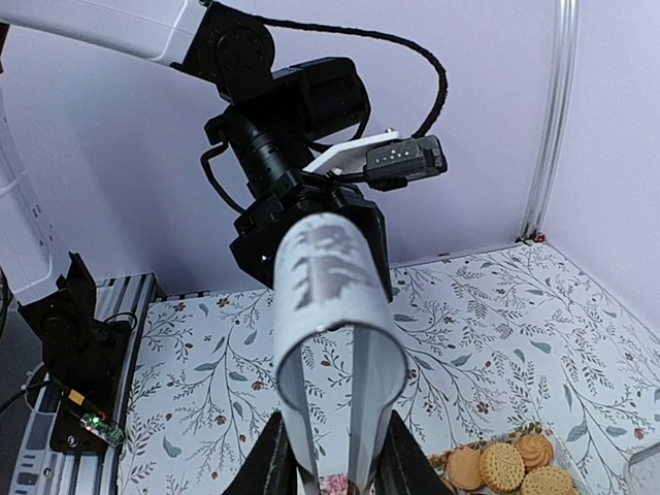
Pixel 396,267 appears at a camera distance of 59 cm.
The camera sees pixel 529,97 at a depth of 52 cm.
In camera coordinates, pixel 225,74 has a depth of 22 cm.
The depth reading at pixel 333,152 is 23 cm.
